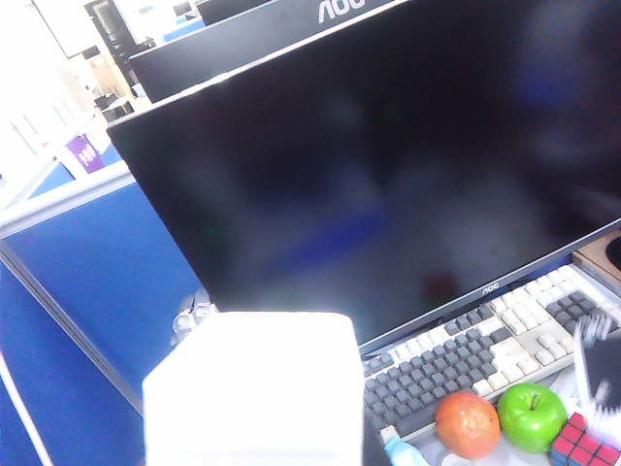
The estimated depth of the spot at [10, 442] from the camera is 42.5 centimeters.
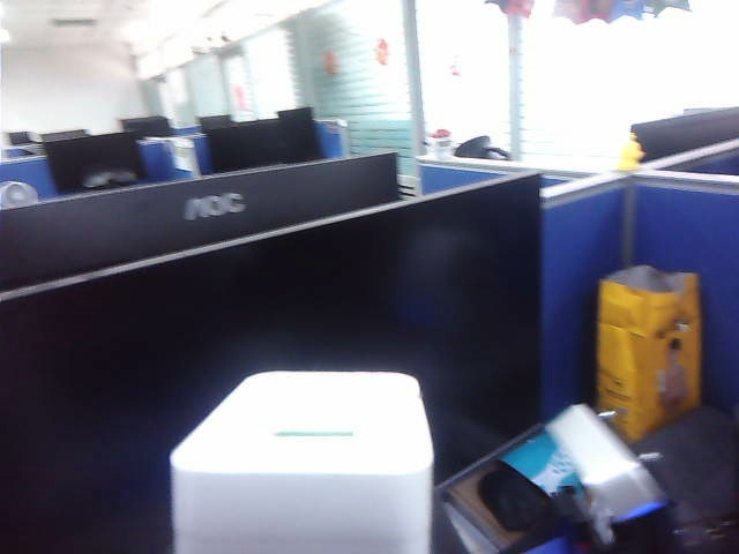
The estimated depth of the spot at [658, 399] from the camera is 82.7 centimeters.
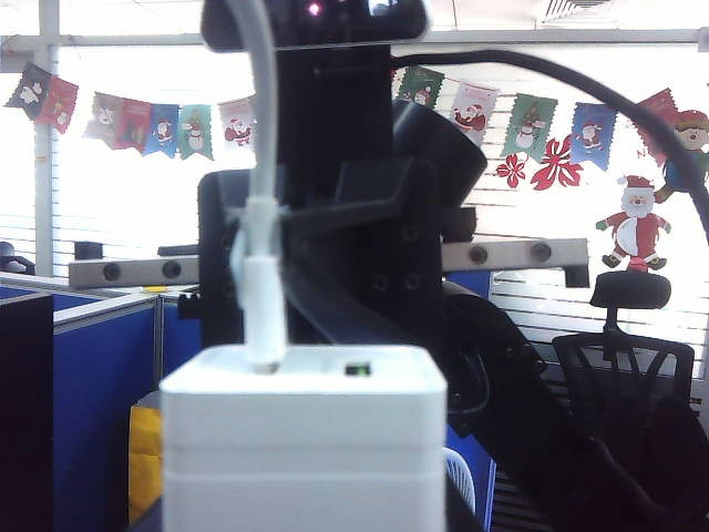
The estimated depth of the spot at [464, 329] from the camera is 26.0 centimeters.
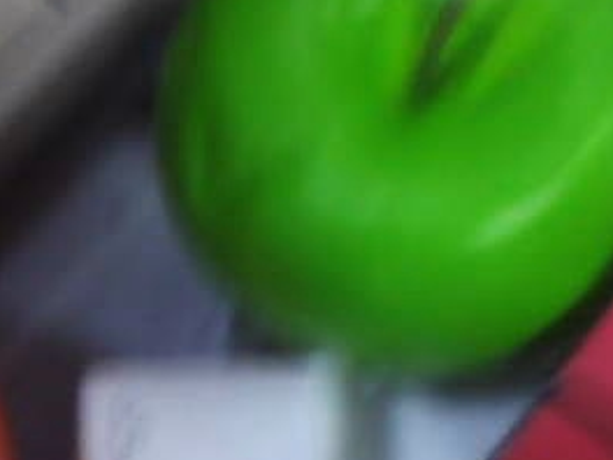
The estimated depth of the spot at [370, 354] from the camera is 15.7 centimeters.
